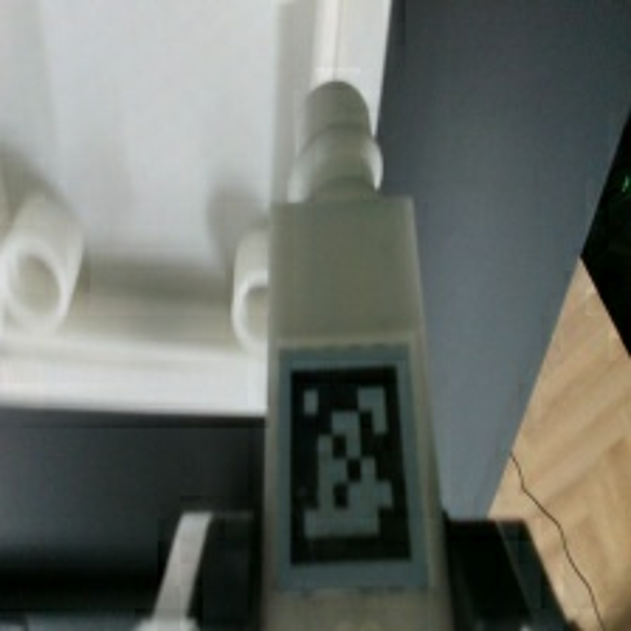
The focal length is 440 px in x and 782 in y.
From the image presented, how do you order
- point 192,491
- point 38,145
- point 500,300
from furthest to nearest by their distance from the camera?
point 192,491 → point 500,300 → point 38,145

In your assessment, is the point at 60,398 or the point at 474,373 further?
the point at 474,373

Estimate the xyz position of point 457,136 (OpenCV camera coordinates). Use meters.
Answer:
(0.077, -0.055, 0.249)

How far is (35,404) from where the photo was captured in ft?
0.954

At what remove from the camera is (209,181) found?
24.3cm

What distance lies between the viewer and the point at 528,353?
1.038 feet

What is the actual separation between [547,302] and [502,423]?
66 millimetres

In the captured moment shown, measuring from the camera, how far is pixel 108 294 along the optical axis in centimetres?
26.2

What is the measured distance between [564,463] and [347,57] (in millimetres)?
1725

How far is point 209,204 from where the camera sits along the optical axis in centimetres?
24.8

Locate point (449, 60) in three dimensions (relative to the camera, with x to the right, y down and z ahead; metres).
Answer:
(0.067, -0.073, 0.232)

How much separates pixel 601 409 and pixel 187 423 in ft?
5.385

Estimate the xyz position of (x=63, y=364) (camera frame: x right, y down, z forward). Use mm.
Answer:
(-141, 17, 246)

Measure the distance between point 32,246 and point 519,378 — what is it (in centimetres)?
31.2

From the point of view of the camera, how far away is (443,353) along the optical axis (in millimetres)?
308

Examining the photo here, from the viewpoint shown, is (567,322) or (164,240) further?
(567,322)

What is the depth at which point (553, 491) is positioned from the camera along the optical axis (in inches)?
66.22

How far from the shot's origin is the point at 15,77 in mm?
213

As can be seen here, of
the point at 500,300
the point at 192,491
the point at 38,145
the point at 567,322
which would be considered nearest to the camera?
the point at 38,145

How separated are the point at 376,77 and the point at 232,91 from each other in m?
0.074

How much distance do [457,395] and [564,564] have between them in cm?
188.2

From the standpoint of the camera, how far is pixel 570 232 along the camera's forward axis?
0.919 feet

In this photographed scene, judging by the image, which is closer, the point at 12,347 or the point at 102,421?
the point at 12,347
